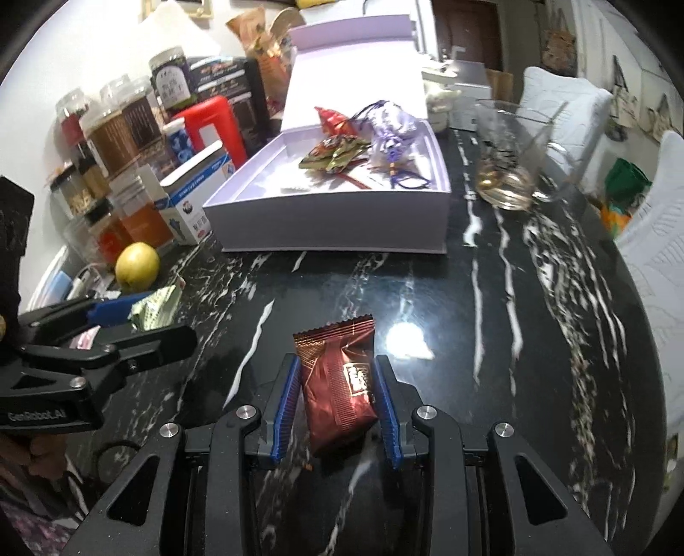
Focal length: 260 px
Depth estimate for the spot at (399, 228), please. Tell me briefly.
200 millimetres or so.
Can you tell me which is farther away, the spot at (360, 130) or the spot at (390, 134)? Answer in a sentence.
The spot at (360, 130) sits farther back.
What's the straight distance from the spot at (360, 130) over to the spot at (341, 200)? Tell me briefly.
Roughly 216 millimetres.
Which lies at a shorter distance from the camera: the spot at (370, 104) or the spot at (341, 200)? Answer in a sentence.
The spot at (341, 200) is closest.
